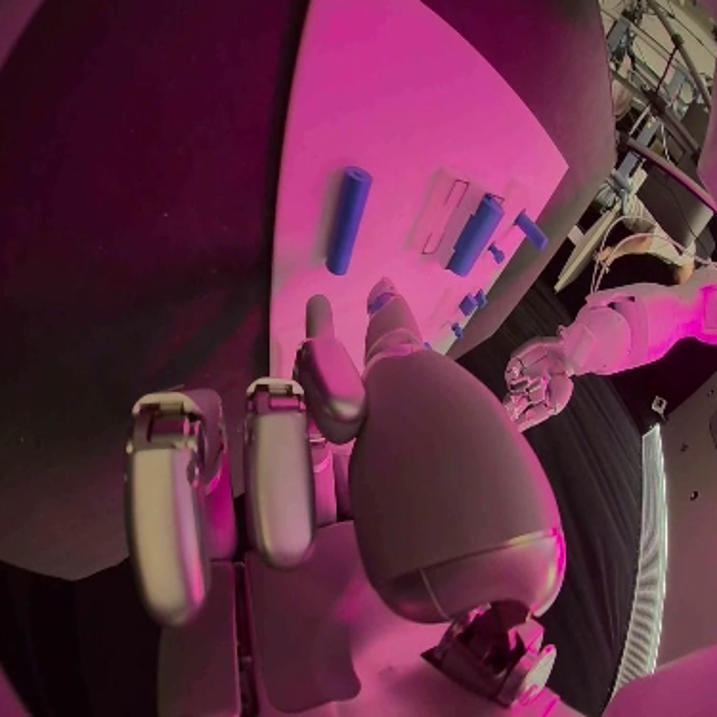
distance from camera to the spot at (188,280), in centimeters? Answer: 11.3 cm
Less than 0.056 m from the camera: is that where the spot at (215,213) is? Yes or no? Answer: no
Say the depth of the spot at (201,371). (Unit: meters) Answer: 0.155 m
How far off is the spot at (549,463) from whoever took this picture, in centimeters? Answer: 100.9 cm
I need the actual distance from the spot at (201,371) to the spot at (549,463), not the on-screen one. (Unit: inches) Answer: 55.3 in
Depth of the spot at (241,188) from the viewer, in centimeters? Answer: 10.1 cm
